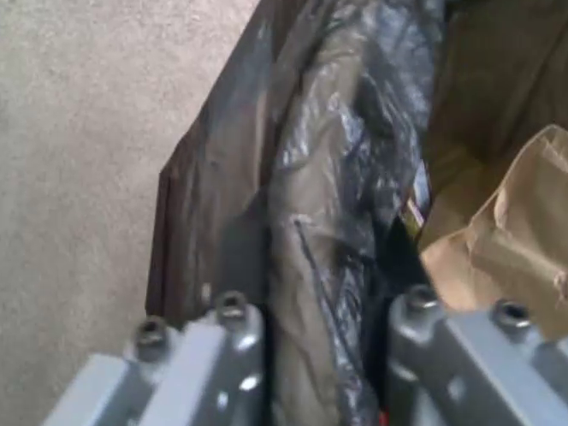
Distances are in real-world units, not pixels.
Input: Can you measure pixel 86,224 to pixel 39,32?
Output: ~161 millimeters
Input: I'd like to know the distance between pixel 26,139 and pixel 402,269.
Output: ~400 millimeters
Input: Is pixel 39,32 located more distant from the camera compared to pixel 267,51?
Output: yes
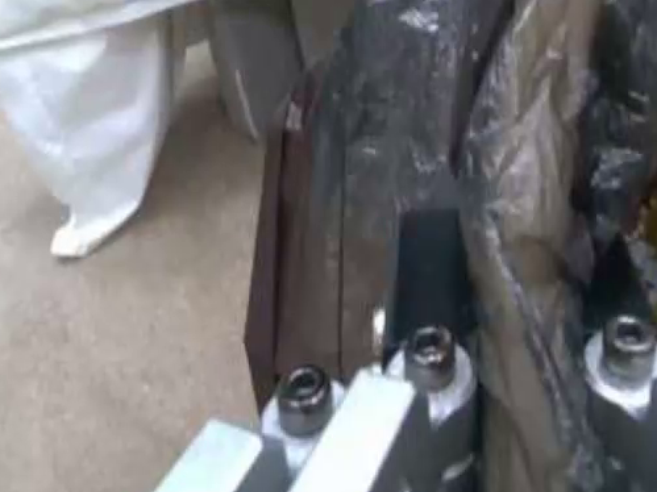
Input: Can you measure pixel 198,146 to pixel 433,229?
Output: ~744 millimeters
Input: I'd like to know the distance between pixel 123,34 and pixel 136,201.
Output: ~157 millimeters
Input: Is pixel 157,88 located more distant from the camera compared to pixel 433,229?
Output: yes
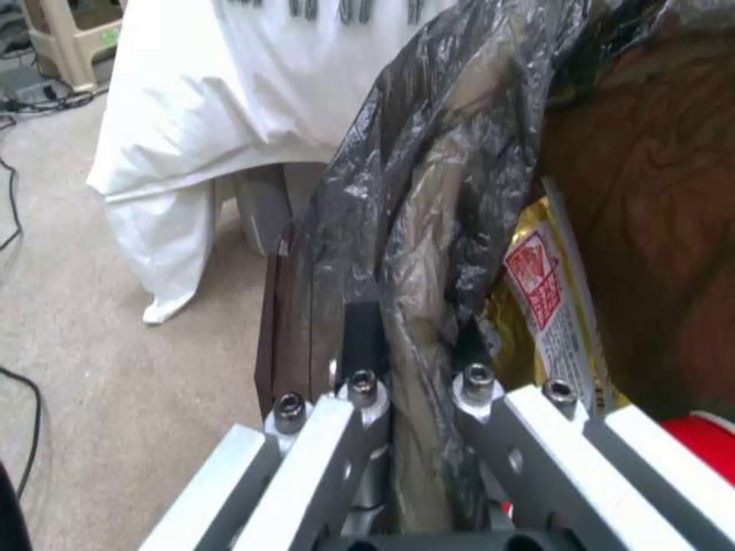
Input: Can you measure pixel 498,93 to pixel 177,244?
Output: ~672 millimeters
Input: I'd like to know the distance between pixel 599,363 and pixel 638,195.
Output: ~70 millimeters
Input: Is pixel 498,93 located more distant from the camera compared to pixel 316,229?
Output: no
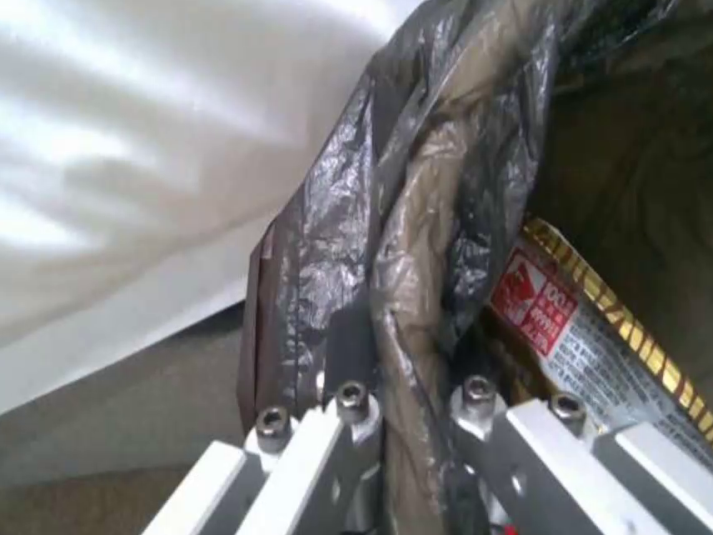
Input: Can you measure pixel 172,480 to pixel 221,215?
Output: ~367 millimeters
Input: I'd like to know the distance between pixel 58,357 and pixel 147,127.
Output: ~140 millimeters
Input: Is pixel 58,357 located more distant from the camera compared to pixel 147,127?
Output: yes
